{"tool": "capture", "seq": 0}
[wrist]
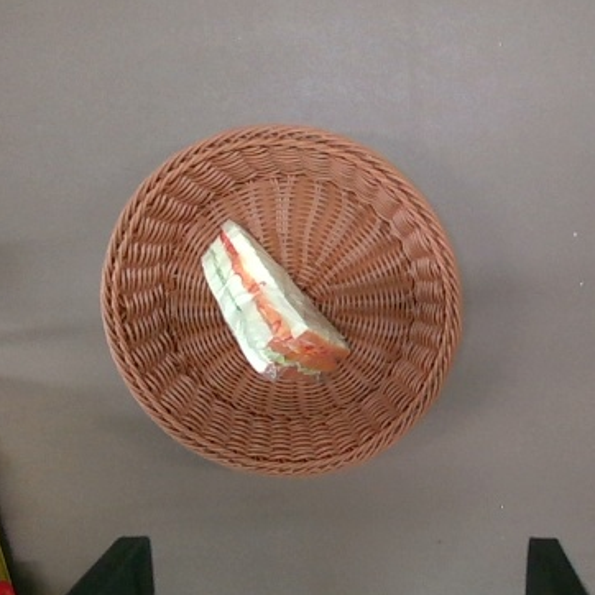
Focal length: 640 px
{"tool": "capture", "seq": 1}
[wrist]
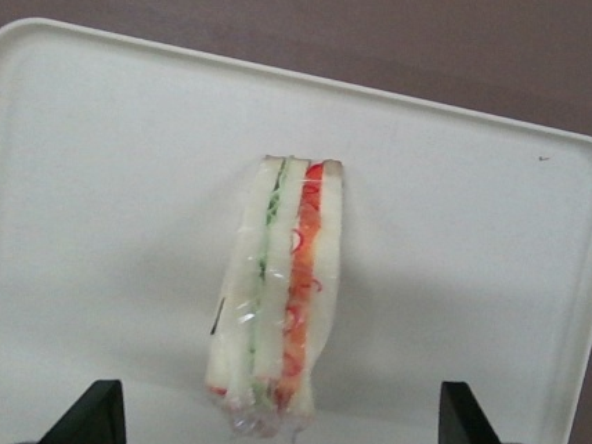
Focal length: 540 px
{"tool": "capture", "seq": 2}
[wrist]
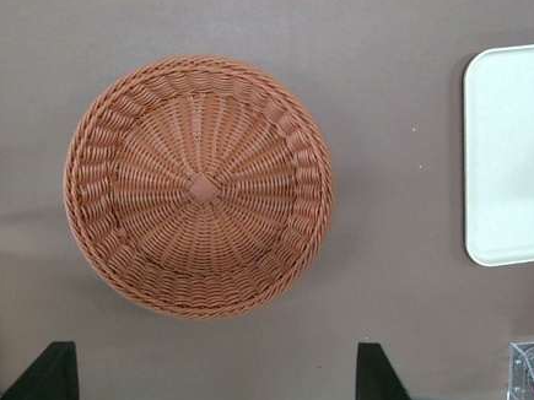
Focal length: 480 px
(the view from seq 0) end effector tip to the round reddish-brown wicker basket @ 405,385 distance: 398 mm
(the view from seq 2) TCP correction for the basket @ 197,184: left by 55 mm / up by 1 mm
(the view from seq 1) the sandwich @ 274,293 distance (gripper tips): 90 mm
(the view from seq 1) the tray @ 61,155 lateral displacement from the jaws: left by 136 mm
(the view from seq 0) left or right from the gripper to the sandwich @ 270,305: left
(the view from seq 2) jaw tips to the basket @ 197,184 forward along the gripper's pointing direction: 404 mm
